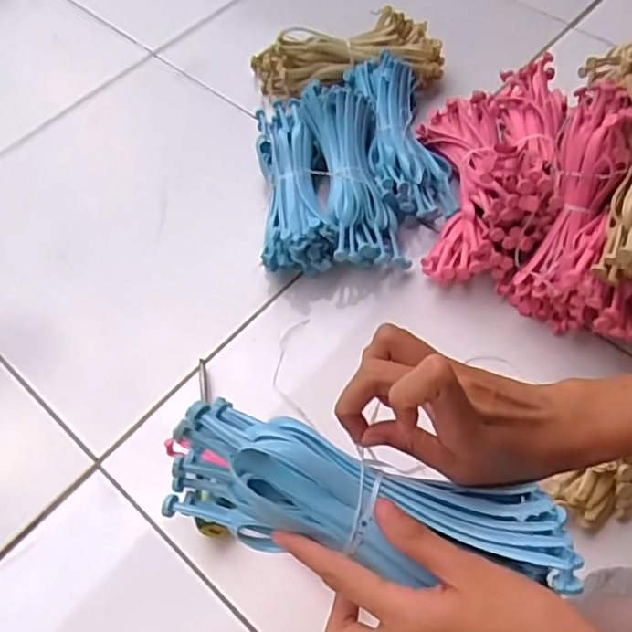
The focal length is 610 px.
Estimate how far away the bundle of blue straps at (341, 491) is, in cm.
31.6
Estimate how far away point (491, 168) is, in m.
0.57
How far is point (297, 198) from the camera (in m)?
0.63
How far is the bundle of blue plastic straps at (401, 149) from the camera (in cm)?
68.0
